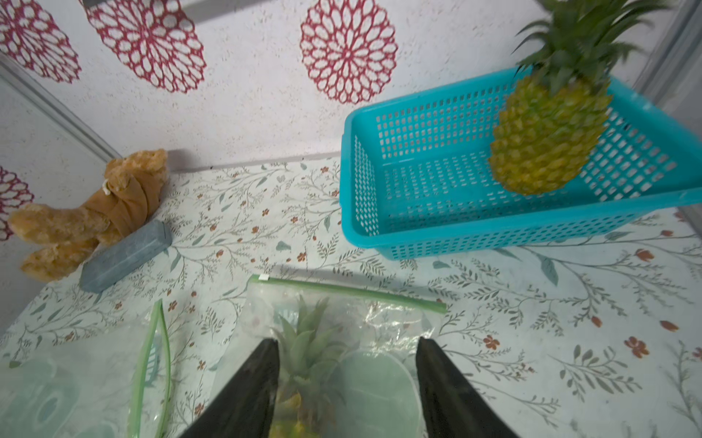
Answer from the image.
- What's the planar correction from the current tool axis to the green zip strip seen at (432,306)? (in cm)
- right by 9.8 cm; down by 13.2 cm
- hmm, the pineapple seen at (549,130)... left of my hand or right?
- right
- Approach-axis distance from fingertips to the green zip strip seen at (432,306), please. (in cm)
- 15.2 cm
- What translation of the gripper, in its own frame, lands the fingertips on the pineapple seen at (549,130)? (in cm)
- right by 22.7 cm; up by 4.4 cm; forward by 22.8 cm
